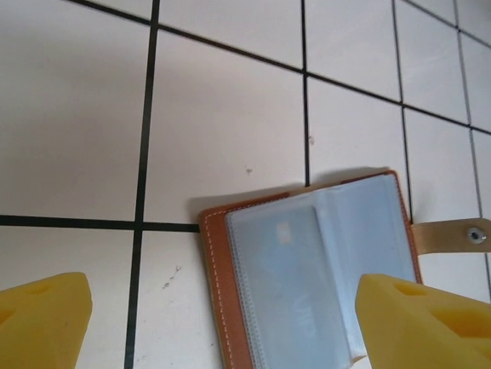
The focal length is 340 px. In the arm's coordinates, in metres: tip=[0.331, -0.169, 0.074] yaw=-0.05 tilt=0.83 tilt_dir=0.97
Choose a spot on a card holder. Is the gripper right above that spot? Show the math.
Card holder: pixel (316, 274)
Spot straight below the gripper: (150, 271)
Gap right in the image ~ 0.087 m
Gap up in the image ~ -0.005 m
Image right, in the arm's axes = (cos(yaw), sin(yaw)) = (cos(-0.05), sin(-0.05)) = (0.999, -0.050)
Image up, in the arm's axes = (-sin(yaw), cos(yaw)) = (0.050, 0.999)
Move = gap right * image right + gap up * image up = 0.087 * (0.999, -0.050) + (-0.005) * (0.050, 0.999) = (0.087, -0.009) m
Goal = tip + move = (0.331, -0.169) + (0.087, -0.009) = (0.418, -0.178) m
Length of the move = sqrt(0.087**2 + (-0.009)**2) = 0.087 m
Lined up (within 0.02 m)? 0.087 >= 0.02, so no
